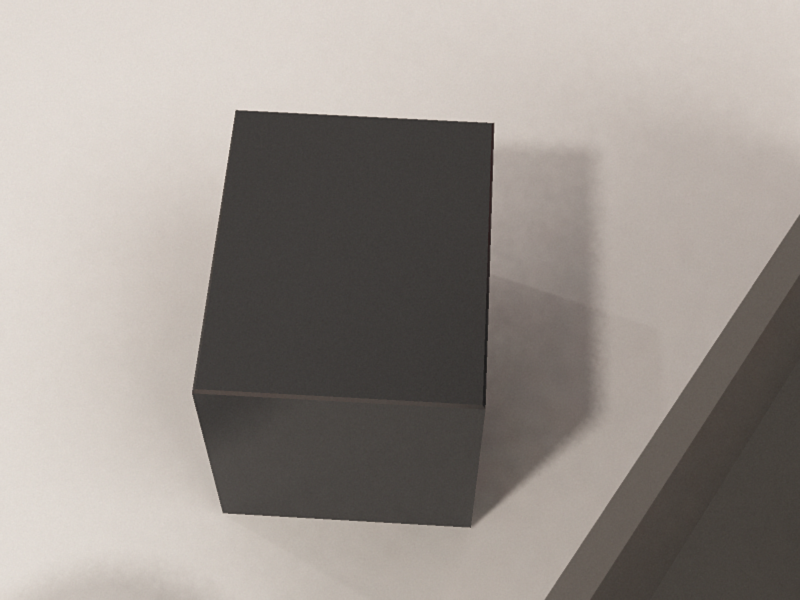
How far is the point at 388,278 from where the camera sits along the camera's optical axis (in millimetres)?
365

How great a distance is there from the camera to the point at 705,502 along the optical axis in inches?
15.21

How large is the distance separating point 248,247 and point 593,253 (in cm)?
13.8

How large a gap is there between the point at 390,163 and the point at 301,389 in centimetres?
7.3

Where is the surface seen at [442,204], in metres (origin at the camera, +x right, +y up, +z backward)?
(0.011, 0.025, -0.377)

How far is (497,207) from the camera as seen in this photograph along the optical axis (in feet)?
1.544

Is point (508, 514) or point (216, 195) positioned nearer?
point (508, 514)

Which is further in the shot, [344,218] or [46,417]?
[46,417]

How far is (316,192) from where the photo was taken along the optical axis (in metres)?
0.379

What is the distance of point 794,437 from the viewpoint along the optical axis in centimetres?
42.3

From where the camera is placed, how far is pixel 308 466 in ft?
1.249

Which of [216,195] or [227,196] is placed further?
[216,195]

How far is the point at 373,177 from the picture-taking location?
1.253 feet

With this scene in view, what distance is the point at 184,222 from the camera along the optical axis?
46.7 cm

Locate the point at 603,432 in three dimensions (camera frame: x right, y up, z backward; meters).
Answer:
(0.061, -0.040, -0.427)

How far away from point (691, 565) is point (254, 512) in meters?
0.126

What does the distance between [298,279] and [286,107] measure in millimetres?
142
